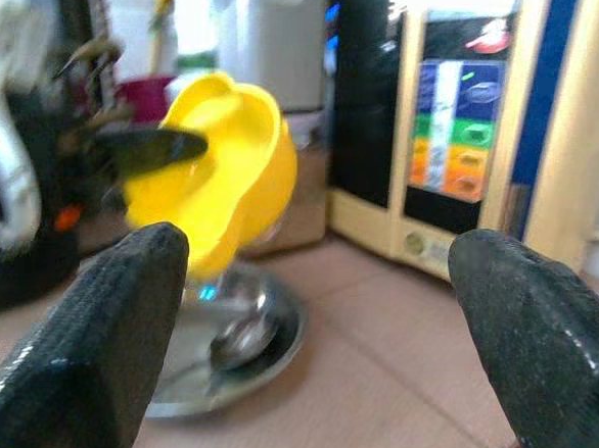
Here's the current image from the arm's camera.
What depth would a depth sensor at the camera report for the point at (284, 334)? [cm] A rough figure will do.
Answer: 29cm
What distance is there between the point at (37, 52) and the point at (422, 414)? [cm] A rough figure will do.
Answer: 30cm
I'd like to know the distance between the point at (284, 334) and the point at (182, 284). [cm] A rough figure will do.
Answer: 20cm
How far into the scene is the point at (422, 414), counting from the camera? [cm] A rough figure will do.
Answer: 25cm
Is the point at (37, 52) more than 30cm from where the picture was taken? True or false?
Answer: False
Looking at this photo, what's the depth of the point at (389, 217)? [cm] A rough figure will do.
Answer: 38cm
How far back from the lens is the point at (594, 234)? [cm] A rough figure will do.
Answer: 40cm
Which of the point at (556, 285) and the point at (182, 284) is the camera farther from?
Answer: The point at (182, 284)
